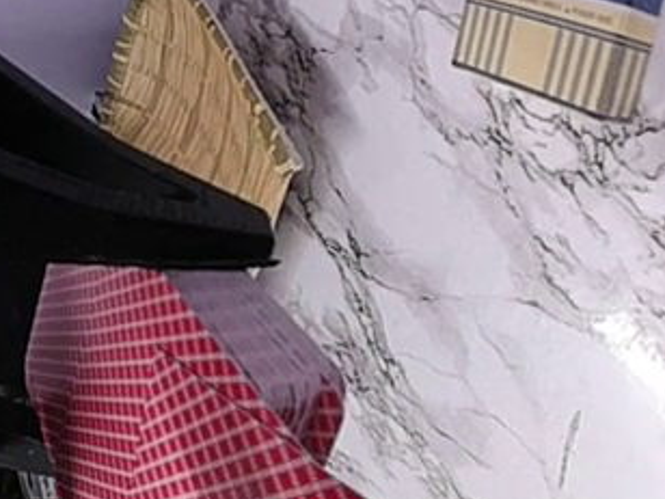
Input: Figure out the depth difference between the surface at <76, 379> and the closer surface at <143, 420>
(Unit: millimetres)
Output: 22
Input: Is the surface at <549, 93> out past 140 millimeters from the camera?
Output: Yes.
Input: Please report the distance between the lens and the surface at <534, 443>. (Unit: millimetres)
Output: 252
Input: Can you tell if the surface at <538, 37> is more than 100 millimeters away from the camera?
Output: Yes.
Input: Is the surface at <292, 253> or the surface at <11, 426> the nearer one?
Output: surface at <11, 426>
Input: In three-dimensional space, how far apart are the surface at <11, 426> and the surface at <549, 93> (millimetres)?
Output: 176
Input: how far between the surface at <76, 379> and the surface at <292, 253>
(Unit: millimetres)
Output: 235
Input: Give the 3D distance separating the surface at <538, 37> and the surface at <143, 420>. (Unit: millimetres)
Output: 168
